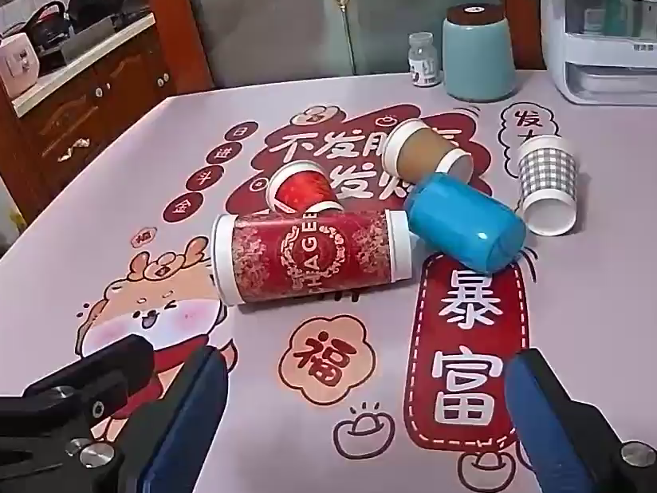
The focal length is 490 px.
Would the centre of the photo get closer to the blue cup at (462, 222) if the blue cup were nudged slightly rightward? -> No
To make the blue cup as far from the camera as the teal canister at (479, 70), which way would the blue cup need to move, away from the camera or toward the camera? -> Away from the camera
Splitting the photo down the middle, which half would be safe to throw away if the blue cup is needed, right or left? -> Left
For a person standing where the camera is and facing the same way, which hand, left or right, is nearer to the teal canister? -> Right
After a horizontal flip of this frame, like a selfie preview, where would the teal canister appear: left or right? -> Left
If an editor dragged the two together until they overlapped, respecting occlusion by depth, which of the blue cup or the teal canister would get covered? -> The teal canister
